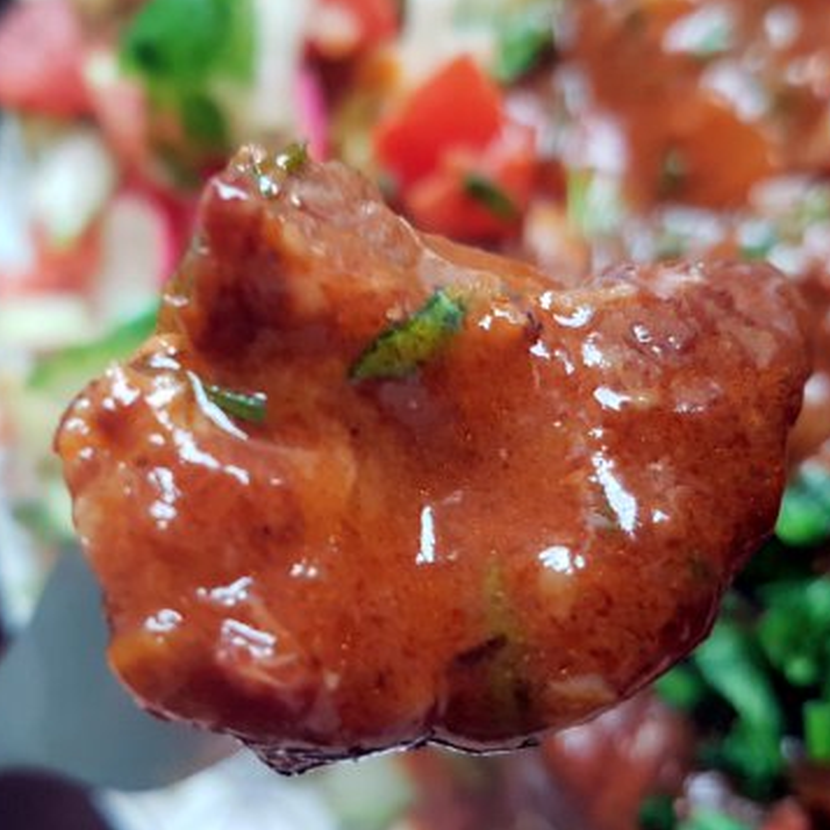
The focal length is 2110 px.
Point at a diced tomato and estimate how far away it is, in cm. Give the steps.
Pixel: (477, 189)
Edge pixels: (417, 224), (533, 156)
Apparent size = √((533 − 417)² + (224 − 156)²) = 134 px
True size ≈ 1.2 cm
Depth = focal length × true size ÷ apparent size = 2110 × 1.2 ÷ 134 = 18.9 cm
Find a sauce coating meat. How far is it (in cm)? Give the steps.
Pixel: (419, 477)
Edge pixels: (77, 505), (782, 435)
Apparent size = √((782 − 77)² + (505 − 435)²) = 708 px
True size ≈ 4.2 cm
Depth = focal length × true size ÷ apparent size = 2110 × 4.2 ÷ 708 = 12.5 cm
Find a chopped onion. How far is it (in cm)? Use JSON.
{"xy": [287, 3], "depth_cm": 19.2}
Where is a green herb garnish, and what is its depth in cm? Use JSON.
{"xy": [194, 43], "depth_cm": 19.0}
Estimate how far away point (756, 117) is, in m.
0.17
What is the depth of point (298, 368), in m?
0.13
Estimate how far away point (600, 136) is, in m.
0.18
